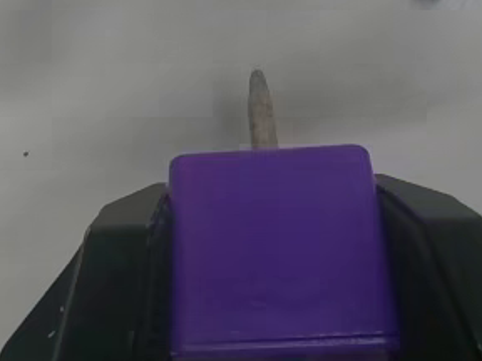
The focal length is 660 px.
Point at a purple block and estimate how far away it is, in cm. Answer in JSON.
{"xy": [276, 266], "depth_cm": 8.2}
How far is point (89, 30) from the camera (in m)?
0.14
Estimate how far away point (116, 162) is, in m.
0.12
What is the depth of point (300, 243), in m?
0.08
